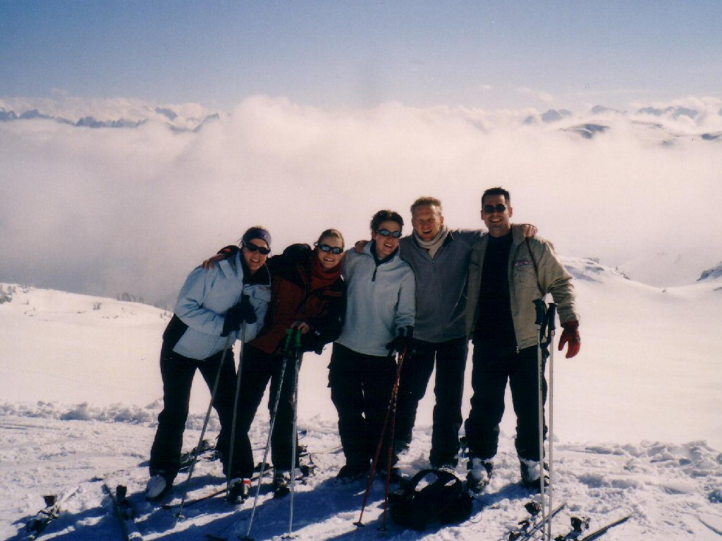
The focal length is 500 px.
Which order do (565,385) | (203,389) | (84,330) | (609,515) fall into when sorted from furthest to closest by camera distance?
(84,330), (565,385), (203,389), (609,515)

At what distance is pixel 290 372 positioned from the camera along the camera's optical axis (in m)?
4.80

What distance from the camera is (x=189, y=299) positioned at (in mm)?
4492

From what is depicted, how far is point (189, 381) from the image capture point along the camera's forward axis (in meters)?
4.80

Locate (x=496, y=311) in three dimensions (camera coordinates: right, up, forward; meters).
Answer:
(1.35, -0.41, 4.98)

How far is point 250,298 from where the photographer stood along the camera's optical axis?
473 centimetres

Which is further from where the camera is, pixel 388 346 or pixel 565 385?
pixel 565 385

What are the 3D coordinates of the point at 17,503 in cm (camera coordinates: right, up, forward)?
(-329, -223, 477)

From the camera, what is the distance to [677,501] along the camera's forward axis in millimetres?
4762

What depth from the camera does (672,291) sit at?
7444 cm

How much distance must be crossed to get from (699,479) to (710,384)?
15643 mm

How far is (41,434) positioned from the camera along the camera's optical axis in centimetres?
701

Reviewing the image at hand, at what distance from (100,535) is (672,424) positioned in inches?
467

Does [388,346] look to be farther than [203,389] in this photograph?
No

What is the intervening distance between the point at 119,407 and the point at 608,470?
737 cm

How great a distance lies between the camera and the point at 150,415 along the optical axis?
314 inches

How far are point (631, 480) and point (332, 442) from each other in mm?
3593

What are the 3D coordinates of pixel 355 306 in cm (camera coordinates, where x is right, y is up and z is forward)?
(-5, -36, 493)

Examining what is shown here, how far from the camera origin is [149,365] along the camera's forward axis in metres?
18.0

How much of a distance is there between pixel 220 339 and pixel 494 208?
2962 millimetres

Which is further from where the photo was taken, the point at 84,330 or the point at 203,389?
the point at 84,330

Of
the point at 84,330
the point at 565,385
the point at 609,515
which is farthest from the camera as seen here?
the point at 84,330

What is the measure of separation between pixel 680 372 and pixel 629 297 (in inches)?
2278
